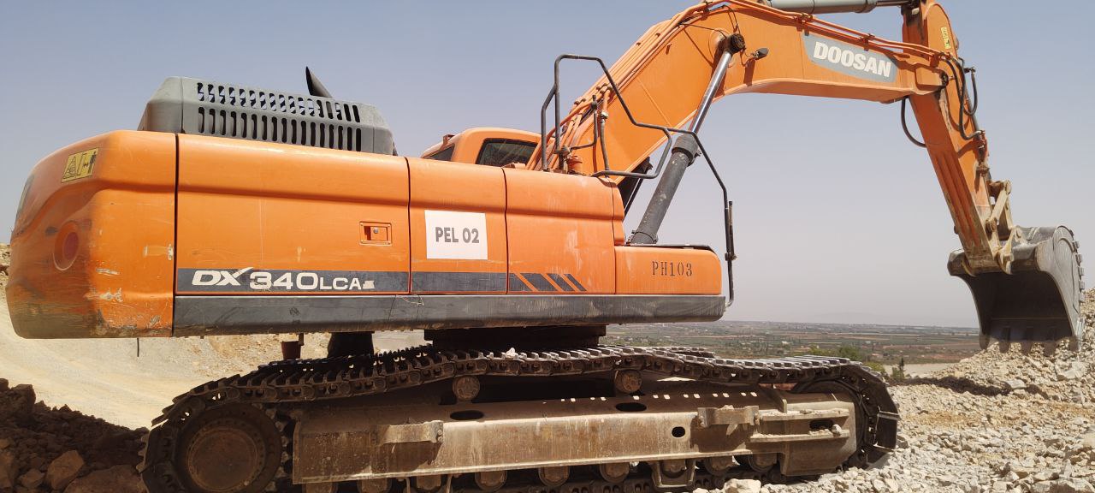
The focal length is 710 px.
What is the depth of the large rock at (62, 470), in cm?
439.5
